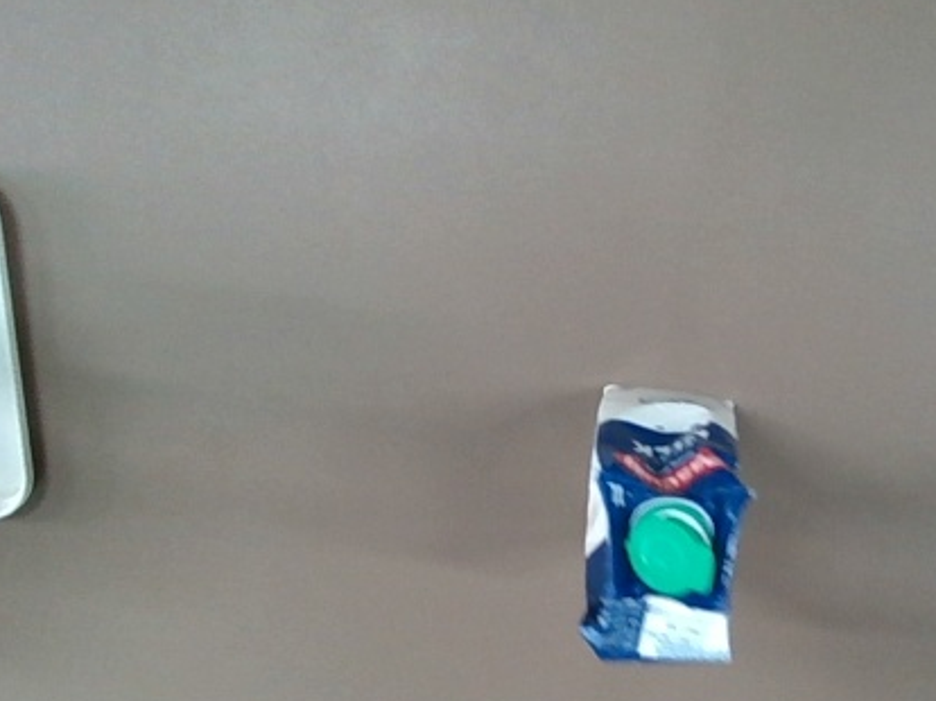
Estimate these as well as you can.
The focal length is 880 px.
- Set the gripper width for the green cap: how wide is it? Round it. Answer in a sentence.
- I'd estimate 3 cm.
